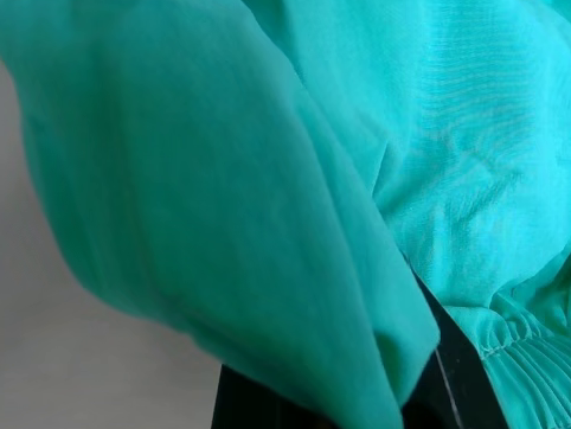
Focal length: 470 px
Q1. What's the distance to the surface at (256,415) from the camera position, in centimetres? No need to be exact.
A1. about 6 cm

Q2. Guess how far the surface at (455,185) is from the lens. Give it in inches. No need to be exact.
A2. about 4 in

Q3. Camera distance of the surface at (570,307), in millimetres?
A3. about 117 mm

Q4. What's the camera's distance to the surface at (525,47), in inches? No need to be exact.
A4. about 4 in

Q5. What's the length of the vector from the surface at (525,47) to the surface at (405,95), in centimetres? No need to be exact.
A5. about 3 cm

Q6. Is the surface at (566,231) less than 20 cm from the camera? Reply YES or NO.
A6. YES

